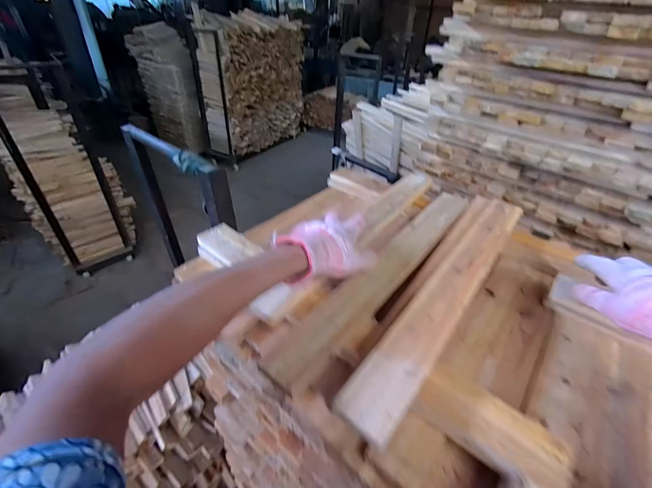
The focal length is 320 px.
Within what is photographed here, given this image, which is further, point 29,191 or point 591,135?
point 29,191

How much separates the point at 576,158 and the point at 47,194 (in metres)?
2.68

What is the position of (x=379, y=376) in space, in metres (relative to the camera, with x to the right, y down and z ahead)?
(0.052, 0.128, 0.312)

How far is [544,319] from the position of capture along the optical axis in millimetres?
459

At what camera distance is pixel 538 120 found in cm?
67.9

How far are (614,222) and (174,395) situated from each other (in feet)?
4.20

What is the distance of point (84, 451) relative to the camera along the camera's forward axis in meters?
0.18

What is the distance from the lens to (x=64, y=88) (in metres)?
1.99

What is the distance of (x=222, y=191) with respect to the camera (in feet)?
2.56

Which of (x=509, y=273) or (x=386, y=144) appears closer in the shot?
(x=509, y=273)

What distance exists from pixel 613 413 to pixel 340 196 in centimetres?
53.2

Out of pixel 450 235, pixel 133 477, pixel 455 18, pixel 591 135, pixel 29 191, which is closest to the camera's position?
pixel 450 235

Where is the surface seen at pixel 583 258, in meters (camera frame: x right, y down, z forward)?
(0.341, 0.019, 0.427)

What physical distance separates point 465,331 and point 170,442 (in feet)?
3.37

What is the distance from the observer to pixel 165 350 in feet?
0.87

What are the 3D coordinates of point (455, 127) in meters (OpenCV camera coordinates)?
(0.323, -0.291, 0.801)

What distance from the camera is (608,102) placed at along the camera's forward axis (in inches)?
23.57

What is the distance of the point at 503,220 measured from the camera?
1.806 feet

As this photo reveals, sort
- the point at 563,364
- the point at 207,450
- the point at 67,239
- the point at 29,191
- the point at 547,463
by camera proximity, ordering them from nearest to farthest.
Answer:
the point at 547,463, the point at 563,364, the point at 207,450, the point at 29,191, the point at 67,239

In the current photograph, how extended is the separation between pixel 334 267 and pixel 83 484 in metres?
0.27

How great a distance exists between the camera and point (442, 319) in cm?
37.4

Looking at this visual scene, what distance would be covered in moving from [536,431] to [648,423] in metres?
0.15

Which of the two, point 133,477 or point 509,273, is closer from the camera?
point 509,273
